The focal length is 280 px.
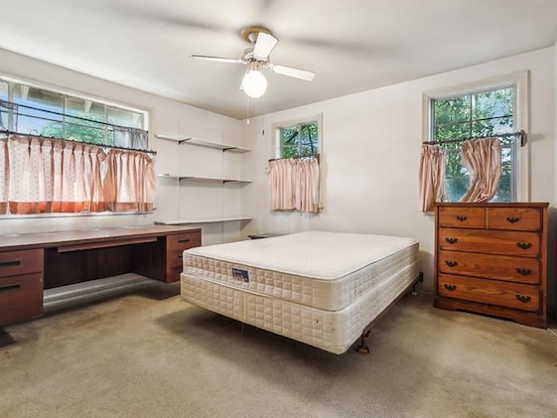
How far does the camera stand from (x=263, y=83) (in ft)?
8.14

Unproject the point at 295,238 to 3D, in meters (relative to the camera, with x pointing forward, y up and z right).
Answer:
(3.31, -0.35, 0.21)

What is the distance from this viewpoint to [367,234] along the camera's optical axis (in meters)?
3.59

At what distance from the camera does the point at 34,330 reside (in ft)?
8.11

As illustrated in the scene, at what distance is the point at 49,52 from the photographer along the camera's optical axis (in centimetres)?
290

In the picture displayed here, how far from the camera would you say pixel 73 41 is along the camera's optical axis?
8.86ft

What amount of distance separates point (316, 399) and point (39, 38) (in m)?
3.67

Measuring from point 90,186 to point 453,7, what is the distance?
3916mm

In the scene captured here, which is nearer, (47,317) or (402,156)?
(47,317)

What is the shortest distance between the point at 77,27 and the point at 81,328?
2.56m

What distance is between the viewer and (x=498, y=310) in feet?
8.10

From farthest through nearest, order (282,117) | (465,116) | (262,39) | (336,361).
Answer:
(282,117)
(465,116)
(262,39)
(336,361)

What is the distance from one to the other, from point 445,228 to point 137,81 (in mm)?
3938

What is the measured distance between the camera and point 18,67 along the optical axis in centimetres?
294

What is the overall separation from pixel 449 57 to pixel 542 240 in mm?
1993

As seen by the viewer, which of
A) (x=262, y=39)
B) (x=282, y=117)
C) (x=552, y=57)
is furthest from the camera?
(x=282, y=117)

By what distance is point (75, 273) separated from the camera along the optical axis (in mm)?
3188

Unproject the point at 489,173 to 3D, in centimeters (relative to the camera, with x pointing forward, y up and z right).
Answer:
(286, 37, 222)

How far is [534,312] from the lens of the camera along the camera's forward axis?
2.32 m

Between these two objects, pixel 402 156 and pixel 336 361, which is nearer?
pixel 336 361

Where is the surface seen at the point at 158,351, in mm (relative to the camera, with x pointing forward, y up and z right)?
(2044, -1011, -843)

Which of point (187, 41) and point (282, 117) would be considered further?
point (282, 117)

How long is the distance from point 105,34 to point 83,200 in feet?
5.72
